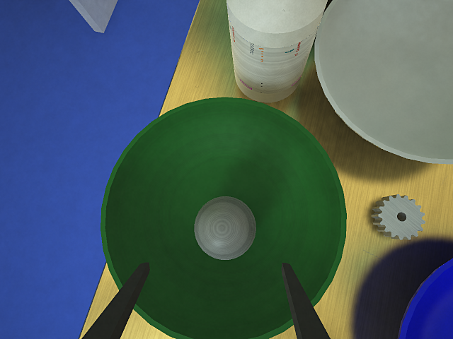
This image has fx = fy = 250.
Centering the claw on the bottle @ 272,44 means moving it 29 millimeters to the right and 104 millimeters up.
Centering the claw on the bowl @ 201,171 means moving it 16 millimeters to the left and 20 millimeters up.
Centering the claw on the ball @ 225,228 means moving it 4 millimeters to the right and 5 millimeters up.
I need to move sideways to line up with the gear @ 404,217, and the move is 125 millimeters to the right.
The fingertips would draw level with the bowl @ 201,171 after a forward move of 81 millimeters.
